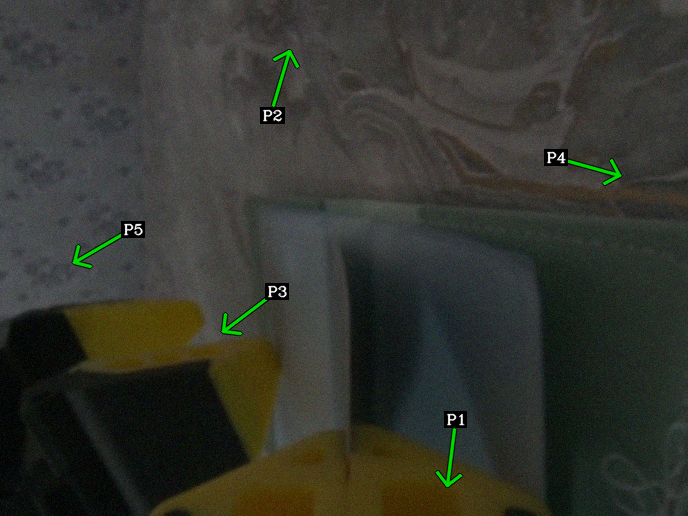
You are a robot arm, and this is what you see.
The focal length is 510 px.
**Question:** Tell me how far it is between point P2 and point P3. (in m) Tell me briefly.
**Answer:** Around 0.158 m.

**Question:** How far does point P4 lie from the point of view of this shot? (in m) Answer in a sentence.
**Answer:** I'd say 0.073 m.

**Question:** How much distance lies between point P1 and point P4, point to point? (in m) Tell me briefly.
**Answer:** Somewhere around 0.051 m.

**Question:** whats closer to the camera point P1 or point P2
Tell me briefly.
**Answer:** Point P1.

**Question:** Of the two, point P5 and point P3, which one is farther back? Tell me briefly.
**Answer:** Probably point P5.

